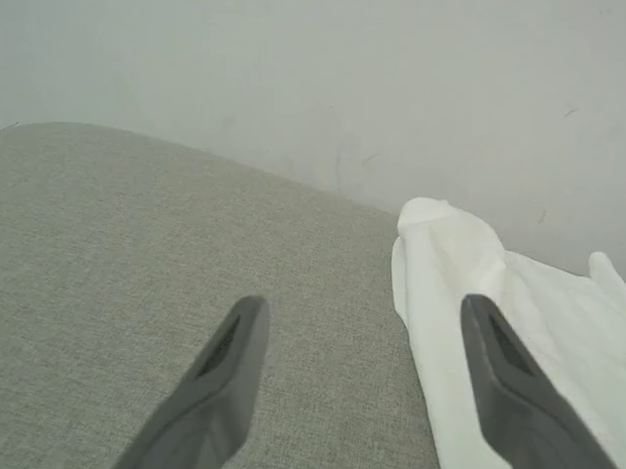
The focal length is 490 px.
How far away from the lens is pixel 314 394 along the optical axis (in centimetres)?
24.2

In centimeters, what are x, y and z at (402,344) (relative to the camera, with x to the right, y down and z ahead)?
(5.2, 6.5, 28.2)

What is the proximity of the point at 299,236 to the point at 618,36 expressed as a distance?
15.73 inches

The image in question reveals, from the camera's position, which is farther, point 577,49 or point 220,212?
point 577,49

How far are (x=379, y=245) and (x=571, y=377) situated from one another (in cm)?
17.1

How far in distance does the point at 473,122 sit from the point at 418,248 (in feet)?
0.978

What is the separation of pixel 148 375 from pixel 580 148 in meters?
0.513

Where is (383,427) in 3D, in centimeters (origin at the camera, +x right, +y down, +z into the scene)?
(3.3, 9.2, 23.0)

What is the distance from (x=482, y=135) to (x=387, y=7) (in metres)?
0.178

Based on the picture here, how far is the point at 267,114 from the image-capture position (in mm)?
615

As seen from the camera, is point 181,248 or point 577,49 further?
point 577,49

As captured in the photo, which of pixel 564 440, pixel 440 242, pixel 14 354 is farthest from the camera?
pixel 440 242

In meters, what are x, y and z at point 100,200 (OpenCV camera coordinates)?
(-0.149, -0.024, 0.369)

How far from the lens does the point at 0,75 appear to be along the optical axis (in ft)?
2.254

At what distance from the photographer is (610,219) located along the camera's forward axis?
0.564m

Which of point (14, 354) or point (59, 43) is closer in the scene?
point (14, 354)

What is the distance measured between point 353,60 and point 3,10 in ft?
1.431

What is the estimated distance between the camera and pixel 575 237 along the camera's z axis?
0.586m

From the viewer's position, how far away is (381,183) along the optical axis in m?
0.619

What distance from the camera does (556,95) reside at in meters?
0.514

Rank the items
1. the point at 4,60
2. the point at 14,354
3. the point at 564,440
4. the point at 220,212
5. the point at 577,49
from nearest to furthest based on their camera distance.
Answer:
the point at 564,440 < the point at 14,354 < the point at 220,212 < the point at 577,49 < the point at 4,60

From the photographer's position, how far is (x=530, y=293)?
362 millimetres

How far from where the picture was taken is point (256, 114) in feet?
2.030
